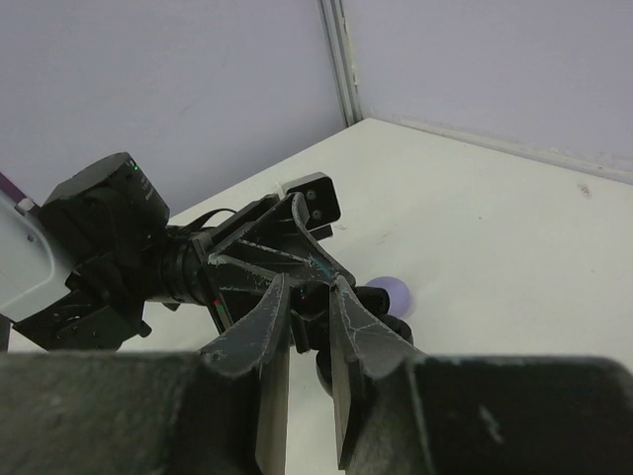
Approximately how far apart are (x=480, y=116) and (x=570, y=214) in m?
0.214

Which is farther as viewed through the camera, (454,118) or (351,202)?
(454,118)

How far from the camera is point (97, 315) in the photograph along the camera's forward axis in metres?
0.272

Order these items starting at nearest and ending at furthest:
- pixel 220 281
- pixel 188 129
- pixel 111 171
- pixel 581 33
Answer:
pixel 220 281 → pixel 111 171 → pixel 581 33 → pixel 188 129

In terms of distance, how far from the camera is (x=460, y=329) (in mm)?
345

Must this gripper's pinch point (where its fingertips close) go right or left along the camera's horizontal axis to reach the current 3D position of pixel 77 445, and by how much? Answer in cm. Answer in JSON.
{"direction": "left", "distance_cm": 1.7}

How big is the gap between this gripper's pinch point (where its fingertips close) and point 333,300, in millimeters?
35

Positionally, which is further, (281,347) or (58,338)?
(58,338)

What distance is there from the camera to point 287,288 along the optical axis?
5.02 inches

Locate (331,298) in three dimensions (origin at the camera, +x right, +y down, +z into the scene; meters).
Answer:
(0.005, 0.018, 0.117)

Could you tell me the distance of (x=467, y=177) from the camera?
20.96 inches

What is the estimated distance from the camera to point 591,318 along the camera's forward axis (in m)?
0.321

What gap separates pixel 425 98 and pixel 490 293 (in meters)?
0.395

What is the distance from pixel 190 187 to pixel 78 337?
47.1cm

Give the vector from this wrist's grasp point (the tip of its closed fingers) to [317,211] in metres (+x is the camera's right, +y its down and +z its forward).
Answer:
(0.003, -0.040, 0.175)

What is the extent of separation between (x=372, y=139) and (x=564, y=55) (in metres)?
0.329

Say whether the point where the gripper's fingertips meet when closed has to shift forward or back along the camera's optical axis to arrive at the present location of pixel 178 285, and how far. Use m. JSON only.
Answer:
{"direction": "forward", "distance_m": 0.121}

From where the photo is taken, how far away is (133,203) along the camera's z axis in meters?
0.257

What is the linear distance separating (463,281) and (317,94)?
523 millimetres

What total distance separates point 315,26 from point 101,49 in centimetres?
36.3

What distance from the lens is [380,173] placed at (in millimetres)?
600

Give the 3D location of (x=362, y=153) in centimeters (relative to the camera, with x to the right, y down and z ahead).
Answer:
(8.0, -14.7, 67.0)

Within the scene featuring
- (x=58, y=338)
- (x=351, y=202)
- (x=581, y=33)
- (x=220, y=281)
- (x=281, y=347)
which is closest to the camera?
(x=281, y=347)

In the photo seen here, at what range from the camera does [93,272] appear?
265 mm

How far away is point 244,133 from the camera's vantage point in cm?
72.3

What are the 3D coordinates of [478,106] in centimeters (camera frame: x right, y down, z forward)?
(23.7, -19.4, 56.3)

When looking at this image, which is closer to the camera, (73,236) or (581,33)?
(73,236)
